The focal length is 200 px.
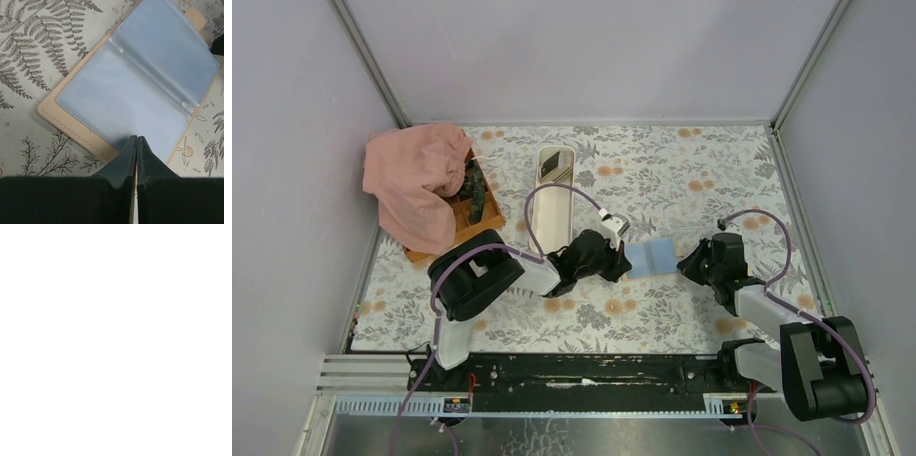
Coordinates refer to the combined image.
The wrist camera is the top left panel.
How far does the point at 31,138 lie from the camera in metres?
0.141

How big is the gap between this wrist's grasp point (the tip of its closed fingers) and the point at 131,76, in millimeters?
51

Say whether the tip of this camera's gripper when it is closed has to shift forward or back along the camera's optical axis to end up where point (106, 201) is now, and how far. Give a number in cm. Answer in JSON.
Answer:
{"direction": "back", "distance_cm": 11.1}

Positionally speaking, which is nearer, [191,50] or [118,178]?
[118,178]

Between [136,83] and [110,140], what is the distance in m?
0.051

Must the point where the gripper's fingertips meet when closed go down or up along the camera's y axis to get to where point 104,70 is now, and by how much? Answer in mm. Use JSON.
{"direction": "up", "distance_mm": 52}

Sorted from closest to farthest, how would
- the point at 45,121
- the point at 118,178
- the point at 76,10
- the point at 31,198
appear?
the point at 31,198 < the point at 118,178 < the point at 45,121 < the point at 76,10

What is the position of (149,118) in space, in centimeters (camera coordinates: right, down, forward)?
(3.0, 0.5, 16.0)

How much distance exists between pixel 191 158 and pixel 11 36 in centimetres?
16.8

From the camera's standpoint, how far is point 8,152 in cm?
13.6

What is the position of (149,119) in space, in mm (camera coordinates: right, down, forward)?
(31, 6, 160)

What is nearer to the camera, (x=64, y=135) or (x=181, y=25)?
(x=64, y=135)

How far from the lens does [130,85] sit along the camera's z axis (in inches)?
6.30

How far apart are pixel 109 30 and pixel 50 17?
0.150ft

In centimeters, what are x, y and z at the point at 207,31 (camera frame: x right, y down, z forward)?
(10.1, -8.6, 20.1)

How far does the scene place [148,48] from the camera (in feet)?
0.551

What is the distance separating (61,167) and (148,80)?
9.4cm

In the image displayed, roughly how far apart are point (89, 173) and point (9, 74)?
0.086m

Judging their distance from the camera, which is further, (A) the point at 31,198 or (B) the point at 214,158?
(B) the point at 214,158

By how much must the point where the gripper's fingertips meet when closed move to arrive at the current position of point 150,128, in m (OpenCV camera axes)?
(0.011, -0.007, 0.011)

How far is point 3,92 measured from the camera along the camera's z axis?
0.142 metres

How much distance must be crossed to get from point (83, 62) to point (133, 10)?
0.065 meters

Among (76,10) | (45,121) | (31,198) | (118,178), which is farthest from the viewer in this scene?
(76,10)

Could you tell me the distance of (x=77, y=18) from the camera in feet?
0.542

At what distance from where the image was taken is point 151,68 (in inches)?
6.53

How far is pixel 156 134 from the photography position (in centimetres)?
15.9

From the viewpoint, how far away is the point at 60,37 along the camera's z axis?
15.9cm
